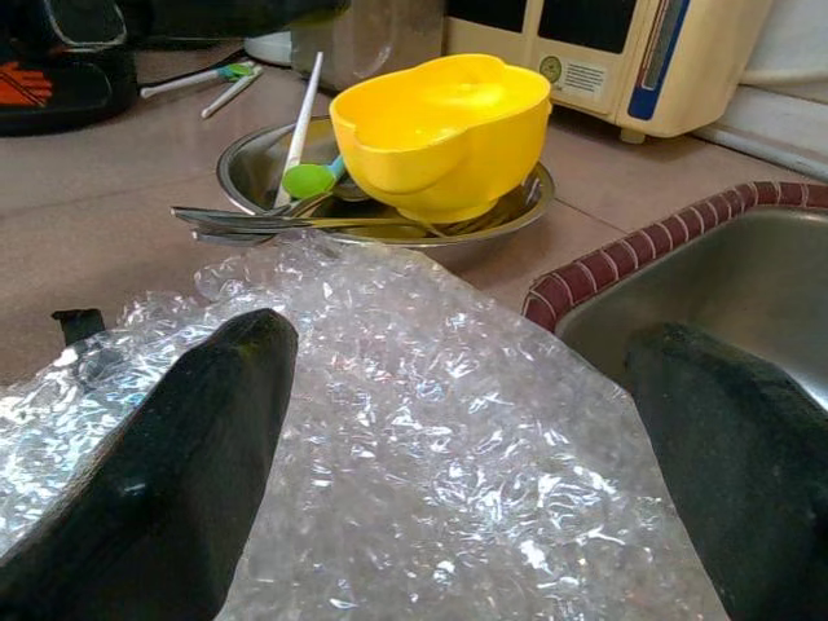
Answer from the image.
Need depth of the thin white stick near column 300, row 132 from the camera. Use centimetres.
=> About 27.7 centimetres from the camera.
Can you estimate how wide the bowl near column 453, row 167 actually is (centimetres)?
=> Close to 9.4 centimetres.
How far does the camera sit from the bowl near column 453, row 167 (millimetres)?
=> It's roughly 215 millimetres from the lens.
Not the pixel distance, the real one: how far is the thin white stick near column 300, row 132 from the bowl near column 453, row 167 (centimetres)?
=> Roughly 10.5 centimetres in a straight line.
